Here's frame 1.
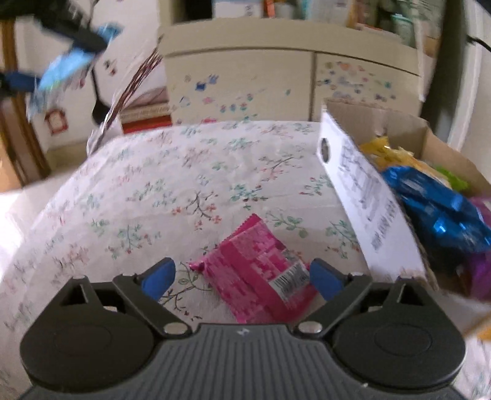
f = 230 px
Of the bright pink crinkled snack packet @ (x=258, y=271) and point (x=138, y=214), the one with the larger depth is point (x=138, y=214).
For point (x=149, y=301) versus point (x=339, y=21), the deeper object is point (x=339, y=21).
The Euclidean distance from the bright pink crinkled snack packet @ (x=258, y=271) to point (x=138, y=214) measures 0.157 m.
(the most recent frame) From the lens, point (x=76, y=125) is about 0.863 m away.
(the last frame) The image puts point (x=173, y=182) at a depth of 0.266 m.
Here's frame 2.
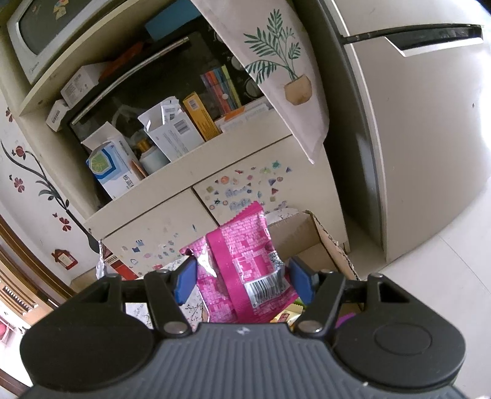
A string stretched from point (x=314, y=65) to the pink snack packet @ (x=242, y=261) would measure 0.396 m.
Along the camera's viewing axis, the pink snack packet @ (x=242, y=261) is 0.133 m out.
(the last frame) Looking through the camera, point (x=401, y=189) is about 0.385 m away.
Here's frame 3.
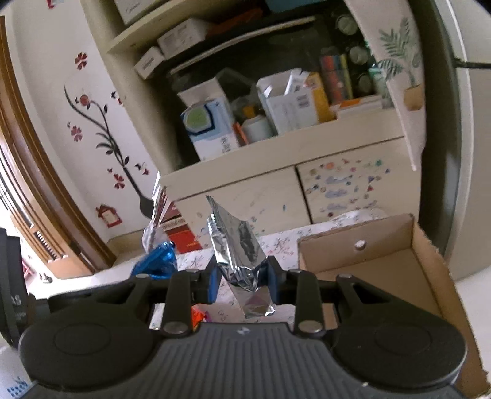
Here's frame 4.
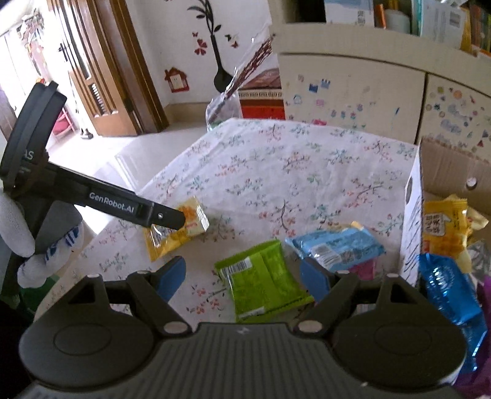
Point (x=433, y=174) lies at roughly 0.214 m from the camera.
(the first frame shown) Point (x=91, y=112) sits 0.833 m from the camera.
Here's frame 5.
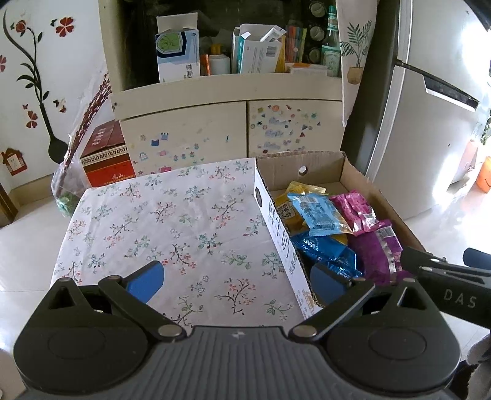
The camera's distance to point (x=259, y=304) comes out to 0.281 m.
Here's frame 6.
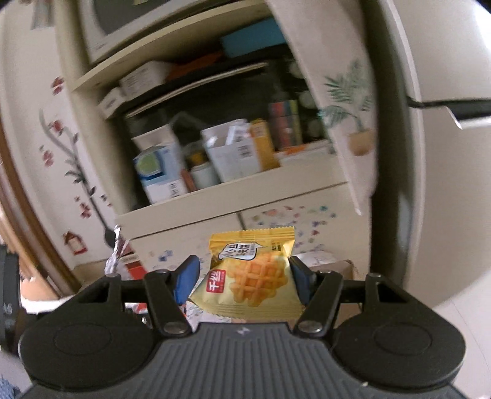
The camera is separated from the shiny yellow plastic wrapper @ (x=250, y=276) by 0.119 m.
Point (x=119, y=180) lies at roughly 0.475 m from the camera.
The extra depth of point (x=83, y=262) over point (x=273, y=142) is 0.704 m.
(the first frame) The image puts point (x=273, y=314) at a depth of 0.121 m.
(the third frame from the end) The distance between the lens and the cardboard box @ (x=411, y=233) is 0.173 m.
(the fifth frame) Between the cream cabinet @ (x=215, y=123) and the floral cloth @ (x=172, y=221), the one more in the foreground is the floral cloth.
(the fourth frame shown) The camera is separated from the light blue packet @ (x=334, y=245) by 0.192 m.
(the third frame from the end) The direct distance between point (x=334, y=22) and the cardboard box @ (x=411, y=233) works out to 0.341 m.
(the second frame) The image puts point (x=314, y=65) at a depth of 0.357 m.
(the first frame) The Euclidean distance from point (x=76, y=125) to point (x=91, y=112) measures 0.129 m.
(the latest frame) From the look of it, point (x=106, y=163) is 0.439 m from the camera.
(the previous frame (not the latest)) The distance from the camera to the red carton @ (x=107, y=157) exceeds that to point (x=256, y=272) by 0.294 m.
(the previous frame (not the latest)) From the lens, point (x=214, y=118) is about 0.445 m away.
